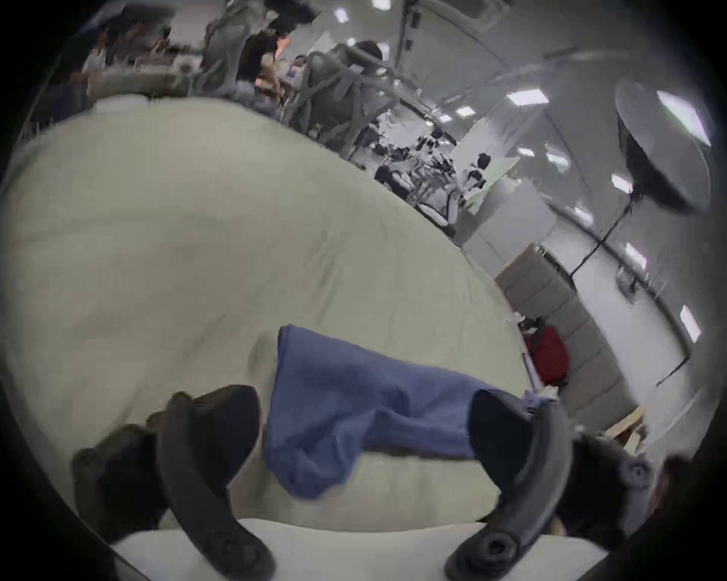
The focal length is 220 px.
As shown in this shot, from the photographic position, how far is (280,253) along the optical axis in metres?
0.226

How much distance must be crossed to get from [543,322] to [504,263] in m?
2.889

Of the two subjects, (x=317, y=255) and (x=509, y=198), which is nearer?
(x=317, y=255)

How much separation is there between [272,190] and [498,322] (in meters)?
0.783

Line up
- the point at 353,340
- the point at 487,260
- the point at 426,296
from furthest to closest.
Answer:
the point at 487,260, the point at 426,296, the point at 353,340

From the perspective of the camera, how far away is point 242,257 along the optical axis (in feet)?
0.618

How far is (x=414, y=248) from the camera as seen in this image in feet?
1.843

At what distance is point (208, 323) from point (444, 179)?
348.9cm

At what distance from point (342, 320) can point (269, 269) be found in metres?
0.091

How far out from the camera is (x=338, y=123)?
3.023ft

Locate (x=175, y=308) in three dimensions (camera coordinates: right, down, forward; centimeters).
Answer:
(-13.7, 1.3, 11.7)

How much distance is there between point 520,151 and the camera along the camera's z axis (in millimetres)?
4608

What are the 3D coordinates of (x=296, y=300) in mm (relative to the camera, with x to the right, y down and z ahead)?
(-65, 9, 200)

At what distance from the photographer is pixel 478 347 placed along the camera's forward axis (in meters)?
0.420

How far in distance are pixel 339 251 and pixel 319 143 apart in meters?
1.046

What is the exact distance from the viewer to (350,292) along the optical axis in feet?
0.859

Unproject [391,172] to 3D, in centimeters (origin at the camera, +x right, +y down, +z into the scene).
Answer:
(45.8, -202.3, 329.9)

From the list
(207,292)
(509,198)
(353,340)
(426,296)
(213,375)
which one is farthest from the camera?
(509,198)

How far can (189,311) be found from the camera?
0.408 ft

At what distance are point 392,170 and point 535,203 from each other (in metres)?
2.435

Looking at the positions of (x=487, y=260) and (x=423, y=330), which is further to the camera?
(x=487, y=260)

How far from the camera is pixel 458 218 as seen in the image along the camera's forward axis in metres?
3.511
